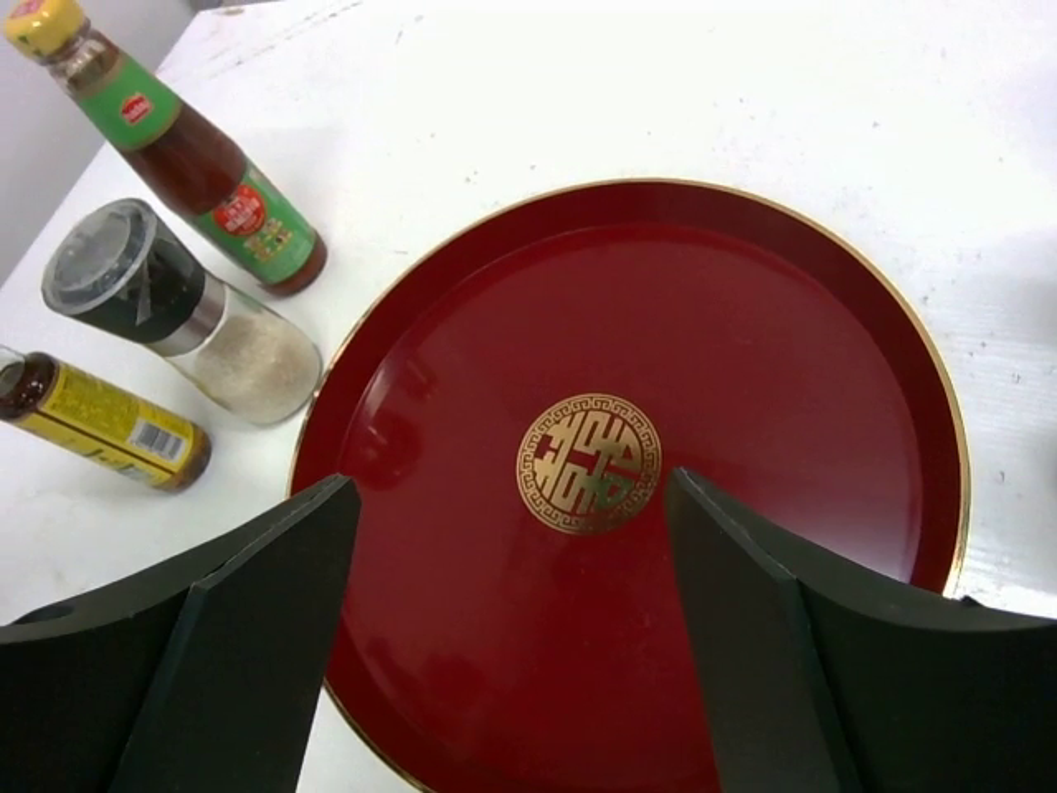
the yellow label at (x=90, y=417) max extent (mm)	81
the green label at (x=134, y=108) depth (from camera) (mm)	313
object width the green label at (x=134, y=108) (mm)	37
the yellow label at (x=90, y=417) range from camera (mm)	326
